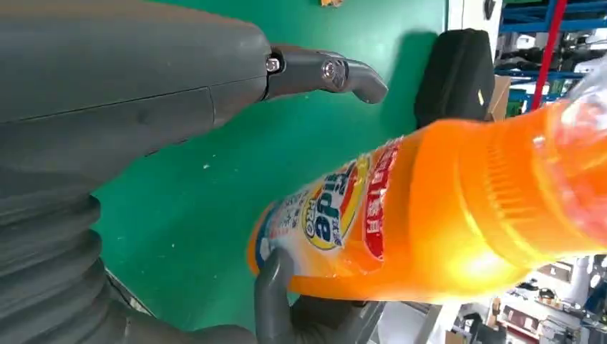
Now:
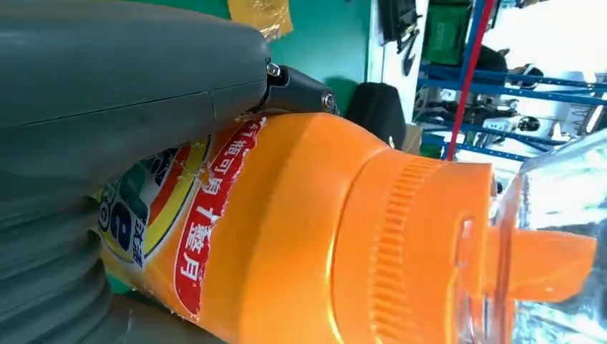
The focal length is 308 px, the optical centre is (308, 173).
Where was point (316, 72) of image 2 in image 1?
[396, 25]
